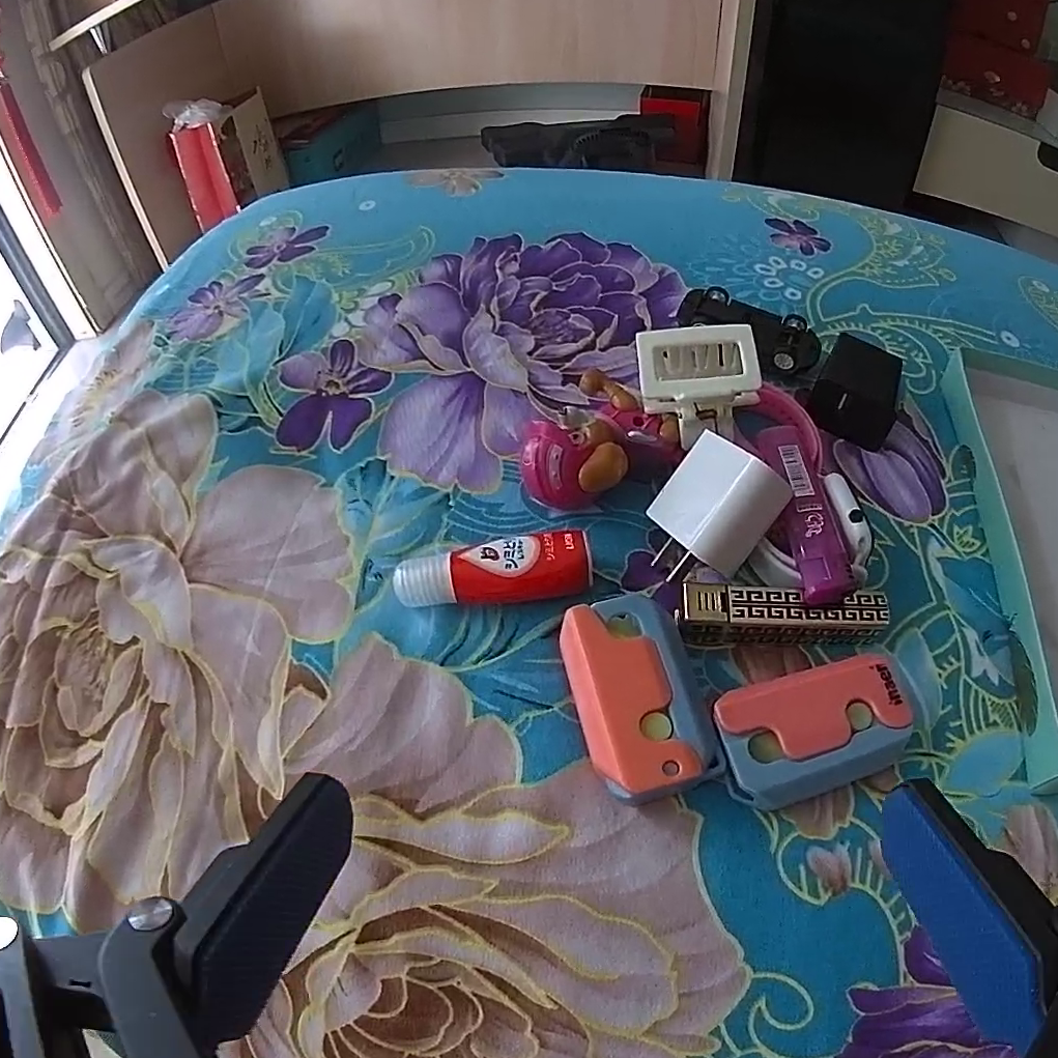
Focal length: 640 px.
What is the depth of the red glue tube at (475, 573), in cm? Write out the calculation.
True size ≈ 7.6 cm
Endpoints: (392, 584), (591, 559)
Size in the image = √((591 - 392)² + (584 - 559)²) = 201 px
Distance = focal length · true size / size in the image = 640 · 7.6 / 201 = 24.2 cm
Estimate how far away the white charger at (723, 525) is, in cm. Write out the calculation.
True size ≈ 4.2 cm
Endpoints: (666, 484), (755, 548)
Size in the image = √((755 - 666)² + (548 - 484)²) = 110 px
Distance = focal length · true size / size in the image = 640 · 4.2 / 110 = 24.4 cm
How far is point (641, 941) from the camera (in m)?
0.18
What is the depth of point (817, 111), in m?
0.96
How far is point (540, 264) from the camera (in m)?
0.35
